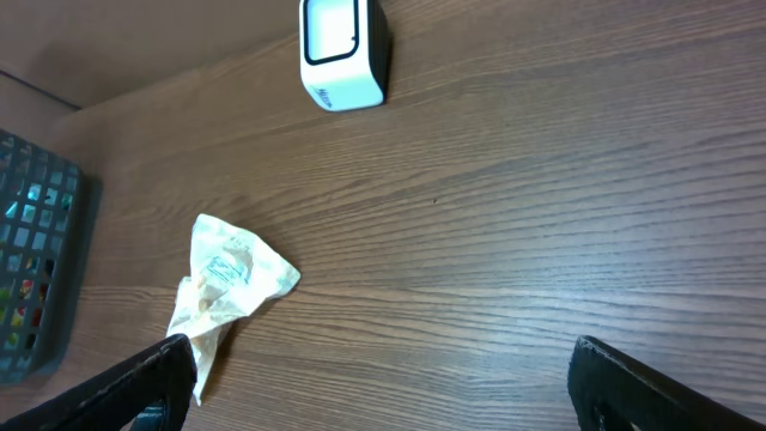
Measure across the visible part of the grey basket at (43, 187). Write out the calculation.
True size ≈ 33.0 cm
Edges: (44, 151), (44, 371)
Size in the image = 371 − 151 = 220 px
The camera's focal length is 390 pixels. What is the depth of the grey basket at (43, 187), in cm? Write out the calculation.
Distance = focal length × true size ÷ size in the image = 390 × 33.0 ÷ 220 = 58.5 cm
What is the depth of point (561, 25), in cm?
38.3
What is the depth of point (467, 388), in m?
0.323
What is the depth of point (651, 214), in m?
0.301
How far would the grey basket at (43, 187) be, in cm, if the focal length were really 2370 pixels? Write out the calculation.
Distance = focal length × true size ÷ size in the image = 2370 × 33.0 ÷ 220 = 355.5 cm
